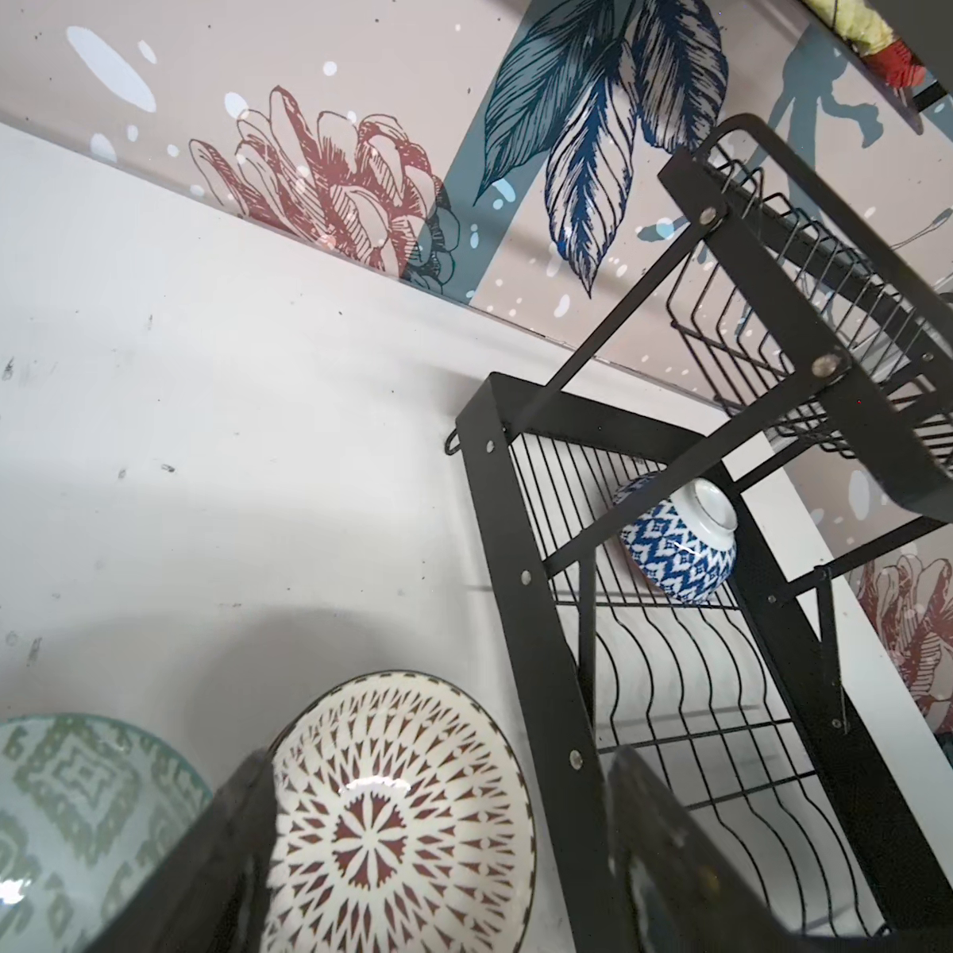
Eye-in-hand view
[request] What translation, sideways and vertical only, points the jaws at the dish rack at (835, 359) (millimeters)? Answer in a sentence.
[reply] Pointing the fingers straight at the dish rack calls for a shift of 151 millimeters to the right and 30 millimeters up.
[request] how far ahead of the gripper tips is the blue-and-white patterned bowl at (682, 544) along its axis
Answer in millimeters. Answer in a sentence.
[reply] Measured along the approach axis, the fingertips are short of the blue-and-white patterned bowl at (682, 544) by 291 millimeters.
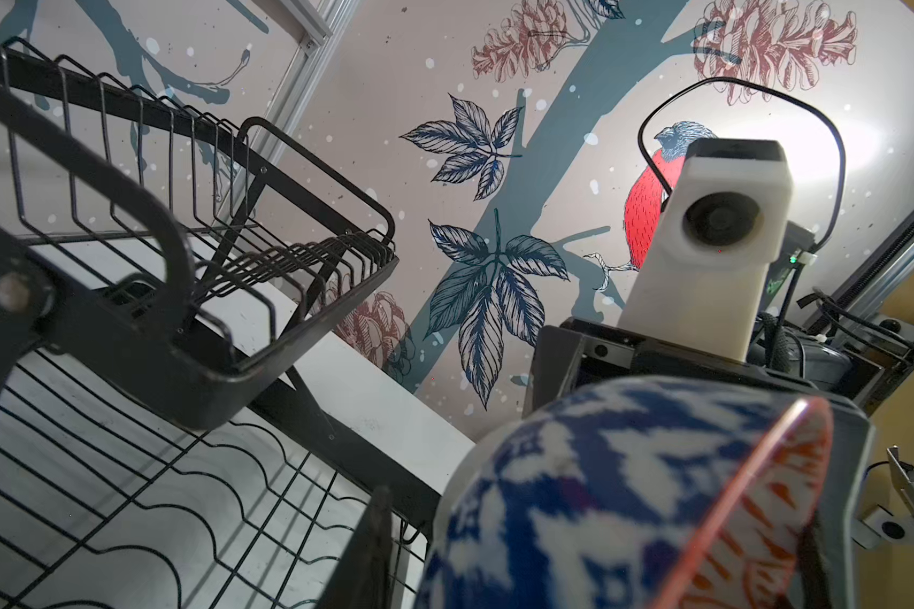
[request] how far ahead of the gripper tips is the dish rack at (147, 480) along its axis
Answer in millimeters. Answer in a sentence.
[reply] Measured along the approach axis, the fingertips are short of the dish rack by 124 millimeters.
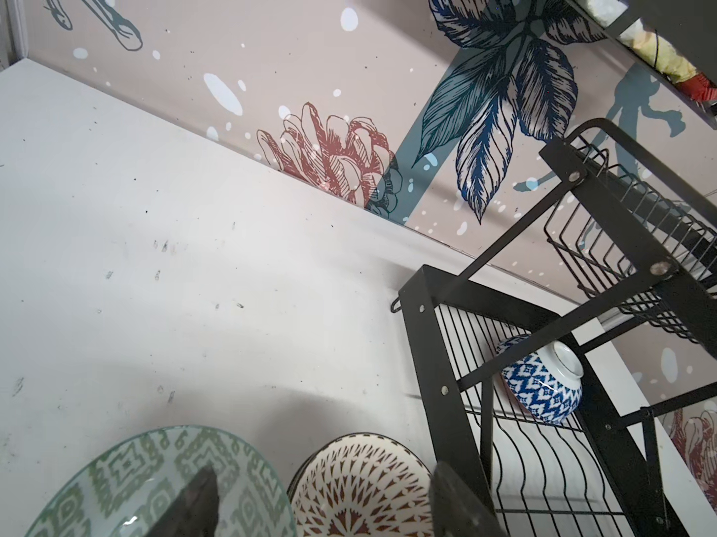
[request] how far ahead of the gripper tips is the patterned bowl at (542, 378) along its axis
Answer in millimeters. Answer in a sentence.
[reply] Measured along the approach axis, the fingertips are short of the patterned bowl at (542, 378) by 254 millimeters.
